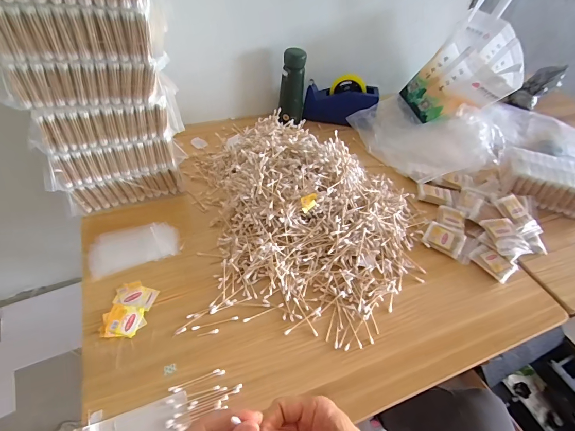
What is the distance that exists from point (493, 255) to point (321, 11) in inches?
29.43

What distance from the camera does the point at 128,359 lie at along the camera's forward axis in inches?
19.60

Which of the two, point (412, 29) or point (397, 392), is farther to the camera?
point (412, 29)

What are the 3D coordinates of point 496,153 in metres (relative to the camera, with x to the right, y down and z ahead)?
(0.538, -0.160, 0.867)

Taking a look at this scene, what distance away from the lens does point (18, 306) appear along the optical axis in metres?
1.03

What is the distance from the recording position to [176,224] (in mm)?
752

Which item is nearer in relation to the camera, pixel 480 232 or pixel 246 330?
pixel 246 330

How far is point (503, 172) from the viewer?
2.760 ft

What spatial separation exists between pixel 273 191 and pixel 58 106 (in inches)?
14.58

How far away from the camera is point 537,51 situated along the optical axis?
4.505 ft

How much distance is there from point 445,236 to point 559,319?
23.1 cm

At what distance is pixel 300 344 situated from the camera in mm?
527

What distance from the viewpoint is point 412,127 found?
0.92 metres

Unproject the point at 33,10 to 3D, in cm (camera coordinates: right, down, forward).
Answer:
(-32.2, -25.9, 42.6)

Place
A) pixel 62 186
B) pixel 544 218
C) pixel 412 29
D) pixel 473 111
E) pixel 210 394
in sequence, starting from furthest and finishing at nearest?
pixel 412 29
pixel 473 111
pixel 544 218
pixel 62 186
pixel 210 394

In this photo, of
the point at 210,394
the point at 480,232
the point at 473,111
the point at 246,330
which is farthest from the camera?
the point at 473,111

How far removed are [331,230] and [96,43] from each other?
477 mm

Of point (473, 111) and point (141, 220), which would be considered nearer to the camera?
point (141, 220)

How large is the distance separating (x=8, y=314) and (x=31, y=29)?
94.6 cm

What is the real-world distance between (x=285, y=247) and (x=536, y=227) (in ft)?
1.73

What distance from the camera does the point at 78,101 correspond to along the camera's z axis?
530 mm

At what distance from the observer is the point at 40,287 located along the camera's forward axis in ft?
3.62

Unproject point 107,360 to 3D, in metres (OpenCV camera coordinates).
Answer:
(-0.263, 0.213, 0.493)
